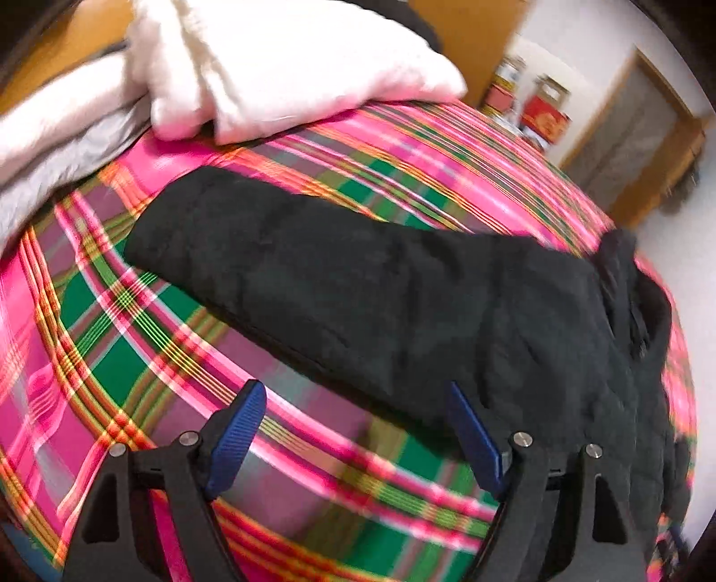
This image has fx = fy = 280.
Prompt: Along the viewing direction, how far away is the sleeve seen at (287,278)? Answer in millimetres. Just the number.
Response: 162

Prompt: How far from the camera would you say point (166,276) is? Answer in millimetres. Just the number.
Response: 157

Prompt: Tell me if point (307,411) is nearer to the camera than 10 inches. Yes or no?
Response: Yes.

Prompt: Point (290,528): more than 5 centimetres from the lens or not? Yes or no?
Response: Yes.

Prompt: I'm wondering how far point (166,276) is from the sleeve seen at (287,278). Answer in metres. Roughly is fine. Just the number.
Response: 0.09

